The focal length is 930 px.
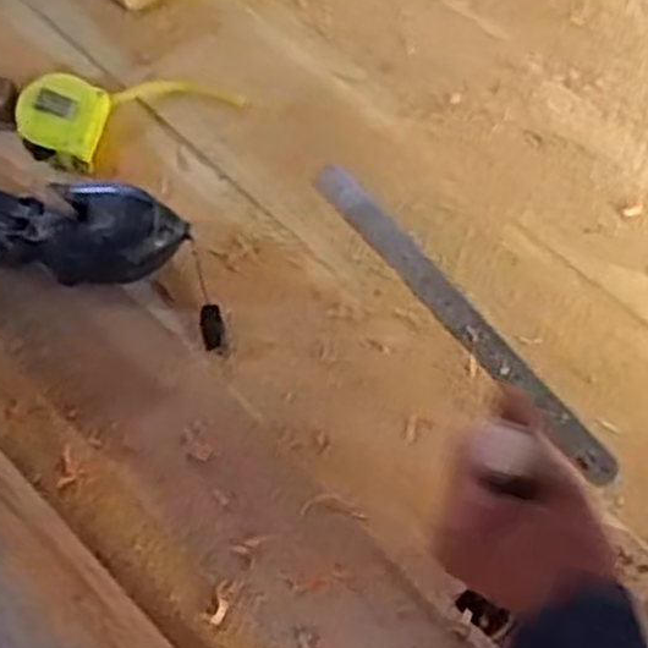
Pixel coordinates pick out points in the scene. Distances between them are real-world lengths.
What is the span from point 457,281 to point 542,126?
16.8cm

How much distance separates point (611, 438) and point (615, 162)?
0.793 feet

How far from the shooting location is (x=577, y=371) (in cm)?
71.9

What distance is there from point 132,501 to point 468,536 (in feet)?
0.872

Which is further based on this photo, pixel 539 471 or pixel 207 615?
pixel 207 615

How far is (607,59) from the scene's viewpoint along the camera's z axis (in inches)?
33.63

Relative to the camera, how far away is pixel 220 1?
846 mm

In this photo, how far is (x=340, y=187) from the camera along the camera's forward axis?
773 millimetres

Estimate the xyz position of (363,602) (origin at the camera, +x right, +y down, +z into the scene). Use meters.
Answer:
(0.028, 0.191, 0.625)

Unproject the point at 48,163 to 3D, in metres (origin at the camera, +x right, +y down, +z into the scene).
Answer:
(-0.220, -0.126, 0.757)

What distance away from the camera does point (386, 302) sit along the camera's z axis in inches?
28.68

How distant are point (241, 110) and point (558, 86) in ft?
0.894

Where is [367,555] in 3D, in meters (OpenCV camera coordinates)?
(0.030, 0.162, 0.638)

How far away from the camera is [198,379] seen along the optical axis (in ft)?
2.247

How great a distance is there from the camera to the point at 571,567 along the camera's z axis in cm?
46.4

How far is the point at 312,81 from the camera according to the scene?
2.692ft

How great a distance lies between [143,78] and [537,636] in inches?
22.03

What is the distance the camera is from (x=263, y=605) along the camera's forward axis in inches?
24.27

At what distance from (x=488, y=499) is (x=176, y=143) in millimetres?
434

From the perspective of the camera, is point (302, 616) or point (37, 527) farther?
point (302, 616)

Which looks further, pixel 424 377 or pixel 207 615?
pixel 424 377

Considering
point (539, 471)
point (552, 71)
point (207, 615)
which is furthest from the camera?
point (552, 71)

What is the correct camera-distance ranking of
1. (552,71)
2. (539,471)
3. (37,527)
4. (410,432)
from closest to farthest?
(539,471) → (37,527) → (410,432) → (552,71)
